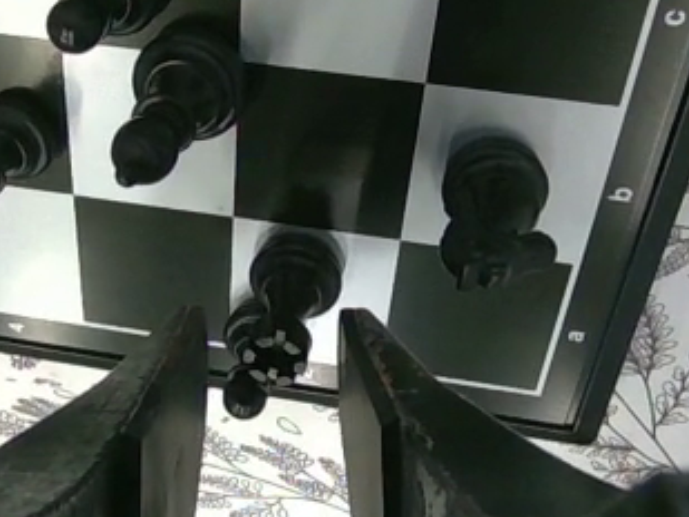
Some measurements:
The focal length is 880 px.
In the real scene, the surface at 616,335 and the surface at 578,406 are separated by 2.0 cm, point to point.
Measured point to point, the surface at 146,241 and the surface at 99,275 are 1.4 cm apart.
The surface at 3,145 is at a depth of 14.9 cm.
Of the surface at 578,406 and the surface at 547,3, the camera is closer to the surface at 547,3.
The depth of the surface at 284,241 is 16.5 cm.
Relative to the camera, the surface at 616,335 sits at a depth of 17.1 cm.
